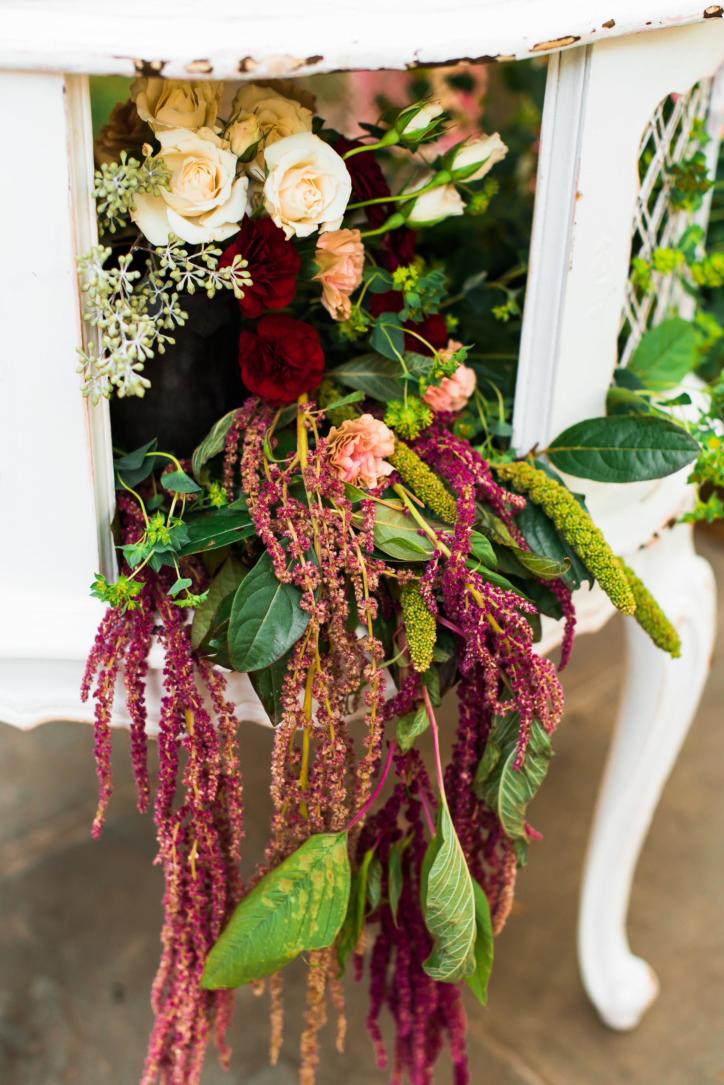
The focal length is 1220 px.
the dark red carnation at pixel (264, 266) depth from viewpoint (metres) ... 0.675
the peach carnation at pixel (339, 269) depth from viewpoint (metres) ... 0.720
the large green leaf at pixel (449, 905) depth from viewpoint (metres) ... 0.679
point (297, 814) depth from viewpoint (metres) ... 0.687
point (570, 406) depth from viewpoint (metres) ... 0.763
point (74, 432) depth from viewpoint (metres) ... 0.657
